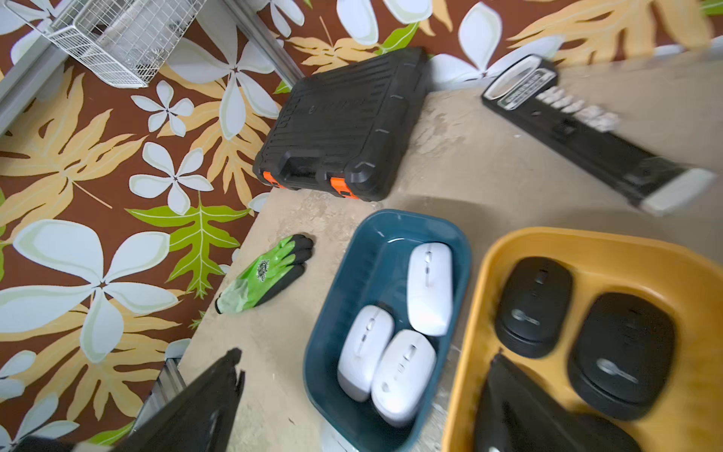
(1) how far the yellow box at (586, 249) from gripper fingers
Solution: 26.0 centimeters
(2) What's the lateral misalignment of the blue storage box at (361, 255) relative to the jaws?
Solution: 0.1 centimeters to the right
(3) How far should the end effector advance along its axis to be level with the blue storage box at (361, 255)?
Solution: 26.0 centimeters
